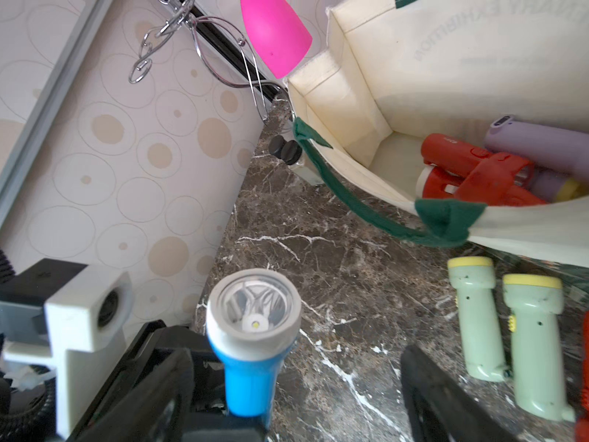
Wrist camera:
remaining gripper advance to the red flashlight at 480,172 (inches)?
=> 6.9 inches
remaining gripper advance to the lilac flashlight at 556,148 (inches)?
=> 7.4 inches
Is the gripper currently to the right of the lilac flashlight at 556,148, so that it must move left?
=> no
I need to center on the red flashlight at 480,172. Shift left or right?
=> right
